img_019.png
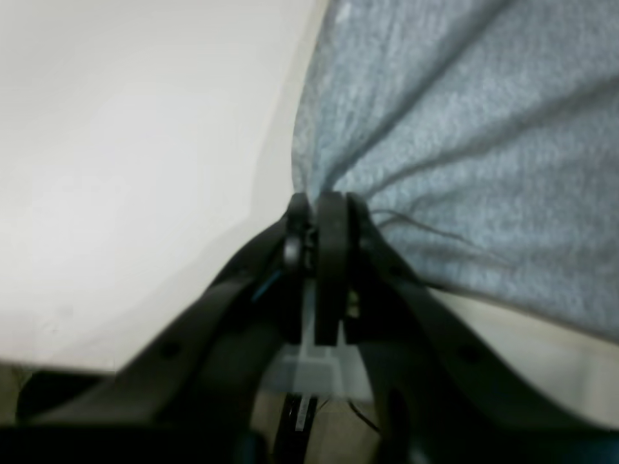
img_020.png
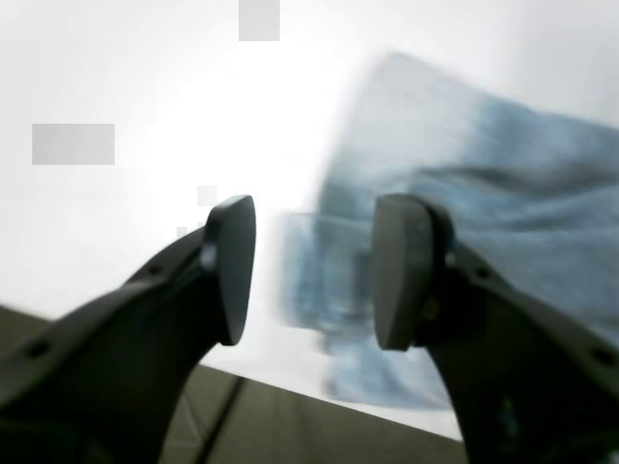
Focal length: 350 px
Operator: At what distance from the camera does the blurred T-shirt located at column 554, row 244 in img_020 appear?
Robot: Maybe 6.9 inches.
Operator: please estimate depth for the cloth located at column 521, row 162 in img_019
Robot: Depth: 5.7 inches.
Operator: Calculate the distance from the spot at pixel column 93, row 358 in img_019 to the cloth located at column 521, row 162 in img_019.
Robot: About 7.2 inches.
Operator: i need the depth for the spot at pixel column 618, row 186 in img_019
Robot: 5.9 inches or so.
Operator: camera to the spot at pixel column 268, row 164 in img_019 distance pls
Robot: Its depth is about 5.6 inches.
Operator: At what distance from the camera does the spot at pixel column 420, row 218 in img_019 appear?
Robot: I'd say 5.5 inches.
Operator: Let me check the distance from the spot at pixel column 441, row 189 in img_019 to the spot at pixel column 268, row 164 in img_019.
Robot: 2.8 inches
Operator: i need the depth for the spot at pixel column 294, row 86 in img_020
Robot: About 7.4 inches.
